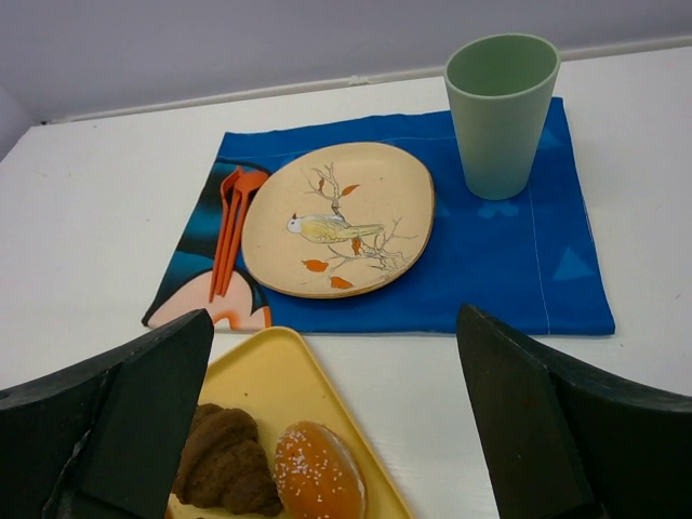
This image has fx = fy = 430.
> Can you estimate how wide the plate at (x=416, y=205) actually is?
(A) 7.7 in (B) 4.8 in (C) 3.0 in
A
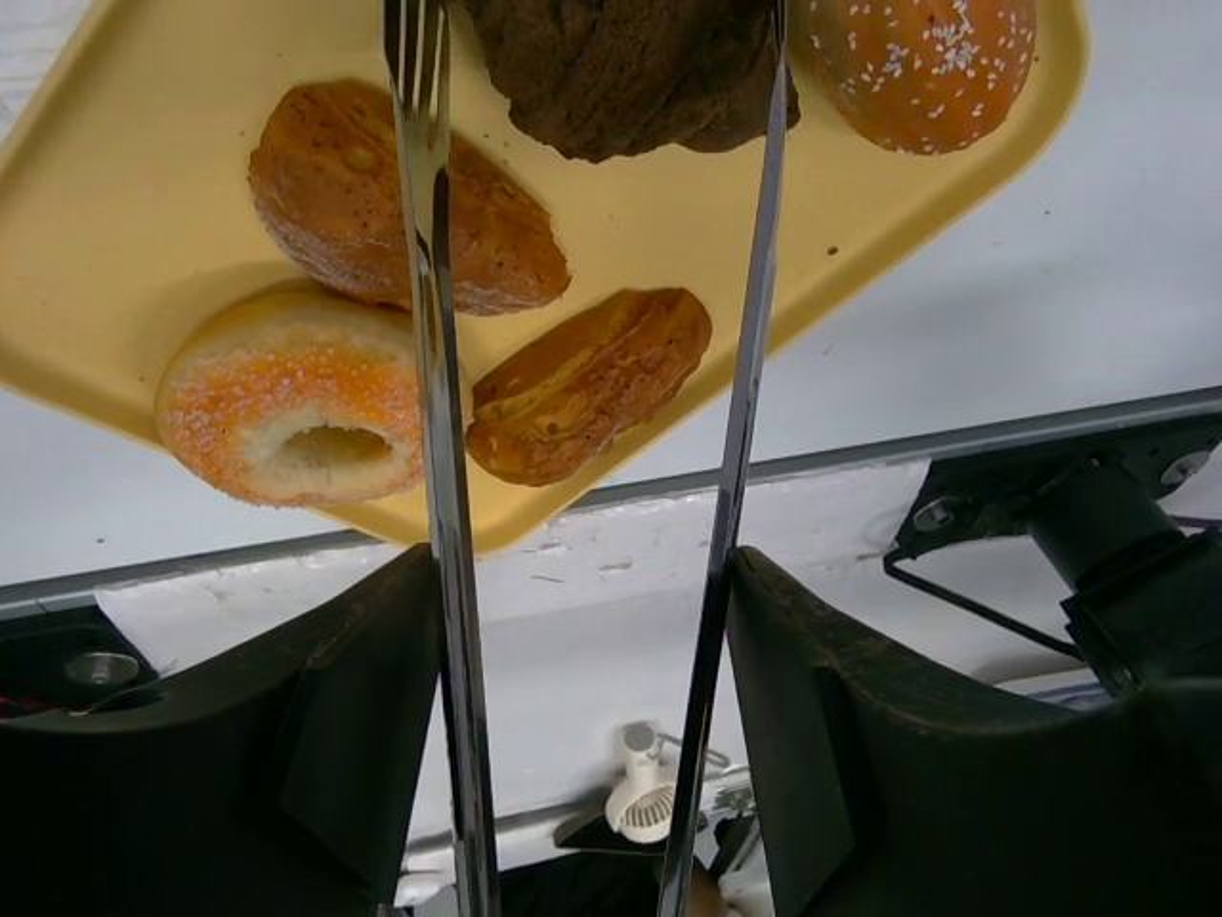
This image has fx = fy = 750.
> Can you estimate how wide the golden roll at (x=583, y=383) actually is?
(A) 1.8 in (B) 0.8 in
A
